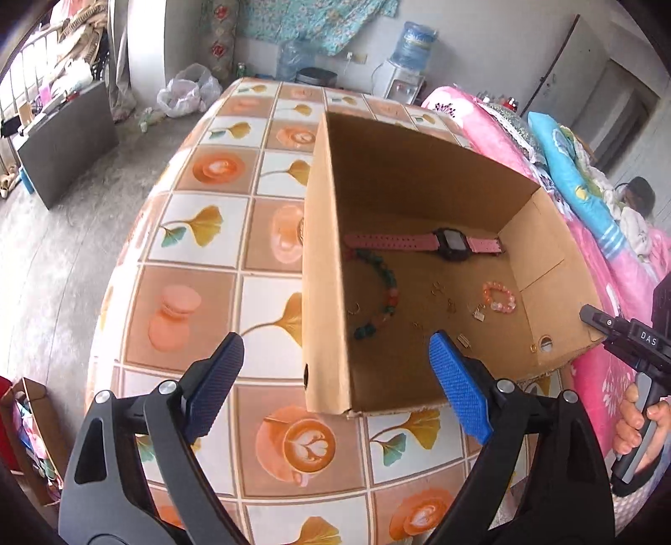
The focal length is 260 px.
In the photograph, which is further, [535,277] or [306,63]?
[306,63]

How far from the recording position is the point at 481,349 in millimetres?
238

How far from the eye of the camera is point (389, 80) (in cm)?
153.6

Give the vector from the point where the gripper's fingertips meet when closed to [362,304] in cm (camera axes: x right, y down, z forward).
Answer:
(2.4, -0.2, 10.3)

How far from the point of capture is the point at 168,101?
1.04 m

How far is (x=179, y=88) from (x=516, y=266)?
67.96 inches

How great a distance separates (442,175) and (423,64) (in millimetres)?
1917

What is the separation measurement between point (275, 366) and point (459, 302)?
20.3cm

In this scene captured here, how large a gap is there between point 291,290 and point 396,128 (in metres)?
0.18

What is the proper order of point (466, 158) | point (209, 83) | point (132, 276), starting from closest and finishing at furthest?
point (132, 276) → point (466, 158) → point (209, 83)

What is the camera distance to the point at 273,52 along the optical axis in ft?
4.58

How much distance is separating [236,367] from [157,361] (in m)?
0.13

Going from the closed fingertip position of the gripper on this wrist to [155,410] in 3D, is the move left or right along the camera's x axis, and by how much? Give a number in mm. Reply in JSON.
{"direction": "left", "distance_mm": 53}

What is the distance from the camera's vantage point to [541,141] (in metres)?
0.56

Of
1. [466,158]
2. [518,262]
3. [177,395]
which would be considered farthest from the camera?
[518,262]

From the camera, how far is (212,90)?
45.73 inches

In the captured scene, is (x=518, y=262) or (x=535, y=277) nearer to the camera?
(x=535, y=277)

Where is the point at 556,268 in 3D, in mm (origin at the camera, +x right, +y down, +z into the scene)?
(273, 1, 236)

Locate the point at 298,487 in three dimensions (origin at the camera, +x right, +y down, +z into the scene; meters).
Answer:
(-0.030, 0.169, 0.144)

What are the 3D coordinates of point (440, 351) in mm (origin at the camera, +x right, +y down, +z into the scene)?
(44, 36, 100)

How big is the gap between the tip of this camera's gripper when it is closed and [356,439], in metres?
0.12

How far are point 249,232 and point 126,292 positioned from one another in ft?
0.47

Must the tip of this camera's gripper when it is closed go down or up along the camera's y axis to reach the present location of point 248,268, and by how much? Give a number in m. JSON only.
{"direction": "up", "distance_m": 0.034}

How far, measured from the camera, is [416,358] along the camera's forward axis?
0.22m

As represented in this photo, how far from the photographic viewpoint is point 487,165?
24.2cm

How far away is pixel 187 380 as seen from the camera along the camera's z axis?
0.07m

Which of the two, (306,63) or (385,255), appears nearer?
(385,255)
